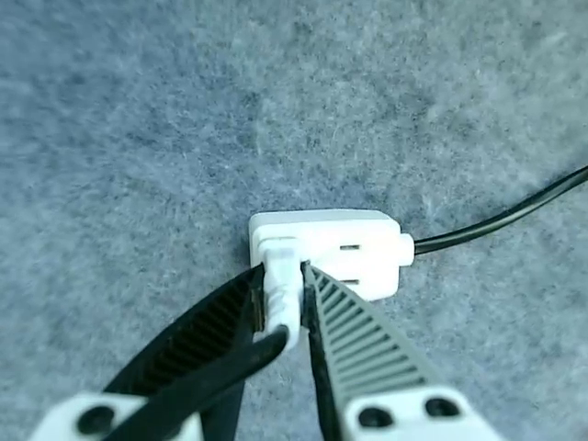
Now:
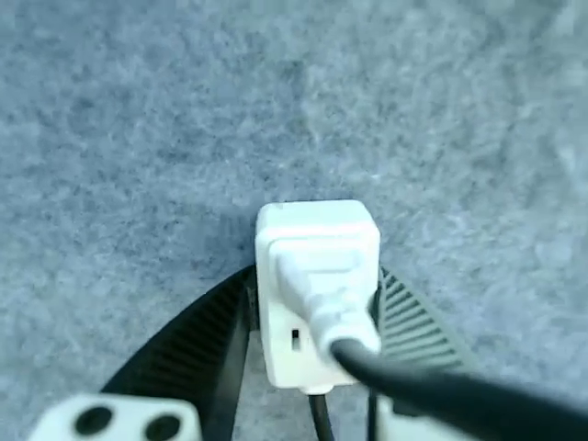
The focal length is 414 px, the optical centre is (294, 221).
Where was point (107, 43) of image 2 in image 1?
[112, 40]
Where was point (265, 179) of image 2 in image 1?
[211, 175]
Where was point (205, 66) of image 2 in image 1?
[186, 78]
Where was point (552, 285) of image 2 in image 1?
[409, 301]
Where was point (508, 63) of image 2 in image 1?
[397, 132]
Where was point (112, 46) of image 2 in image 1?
[116, 43]
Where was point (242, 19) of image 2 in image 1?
[222, 52]
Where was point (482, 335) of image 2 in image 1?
hidden
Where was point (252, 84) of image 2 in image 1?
[219, 100]
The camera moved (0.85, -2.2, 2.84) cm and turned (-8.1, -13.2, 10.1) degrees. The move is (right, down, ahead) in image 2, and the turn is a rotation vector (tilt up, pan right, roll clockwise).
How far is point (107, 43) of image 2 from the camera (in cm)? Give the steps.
In image 1: (112, 40)
Lens distortion: small
Without the rotation = (112, 40) rotated by (8.1, 13.2, -10.1) degrees = (176, 11)
Shift in x = 176 - 107 = 69 px
Pixels from centre = 176 - 294 = -118 px
Depth = (focal length * move right - pixels from centre * move ahead) / shift = (414 * 0.85 - (-118) * 2.84) / 69 = (351.9 - (-335.12)) / 69 = 687.02 / 69 = 10.0 cm
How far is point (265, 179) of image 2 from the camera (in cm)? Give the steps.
In image 1: (211, 175)
Lens distortion: small
Without the rotation = (211, 175) rotated by (8.1, 13.2, -10.1) degrees = (294, 123)
Shift in y = 123 - 179 = -56 px
Pixels from centre = 123 - 221 = -98 px
Depth = (focal length * move down - pixels from centre * move ahead) / shift = (414 * (-2.2) - (-98) * 2.84) / (-56) = (-910.8 - (-278.32)) / (-56) = -632.48 / (-56) = 11.3 cm
